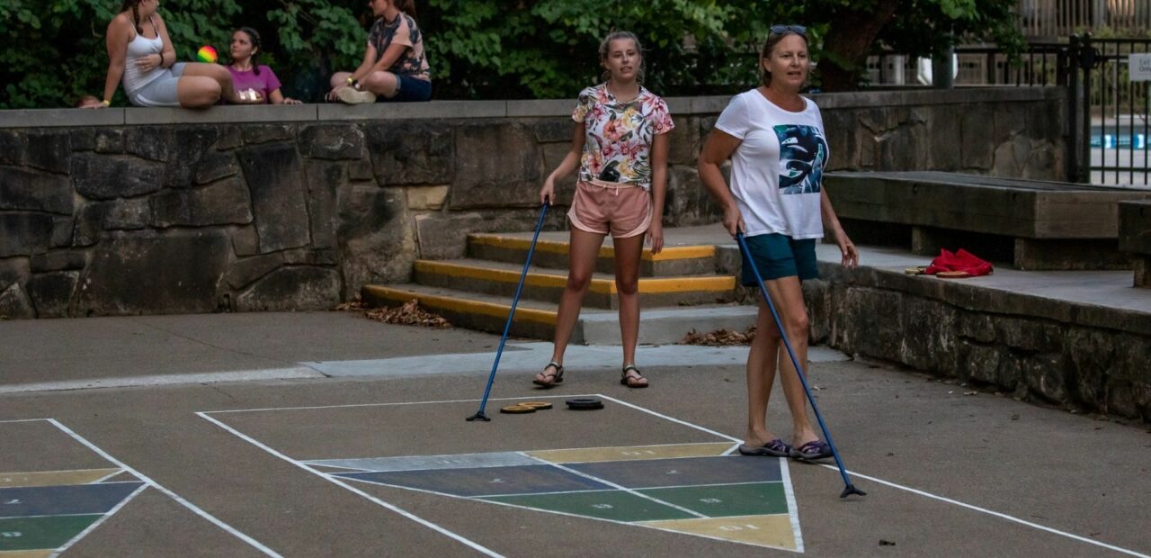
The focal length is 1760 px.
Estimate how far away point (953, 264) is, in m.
9.680
